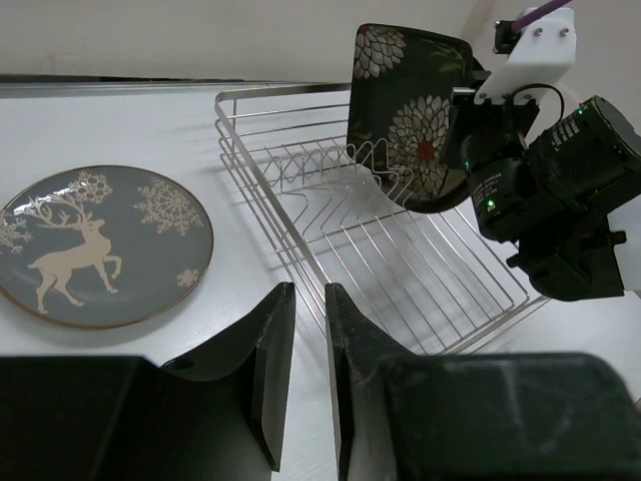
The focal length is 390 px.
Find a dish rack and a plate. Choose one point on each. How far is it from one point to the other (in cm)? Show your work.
Dish rack: at (419, 273), depth: about 54.1 cm
Plate: at (107, 245), depth: about 42.0 cm
Gap in the image plane: about 36.7 cm
Depth gap = 54.1 - 42.0 = 12.1 cm
Distance = sqrt(gap in the image plane^2 + depth gap^2) = sqrt(36.7^2 + 12.1^2) = 38.6 cm
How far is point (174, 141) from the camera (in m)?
0.55
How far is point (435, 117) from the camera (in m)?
0.50
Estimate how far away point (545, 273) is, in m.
0.31
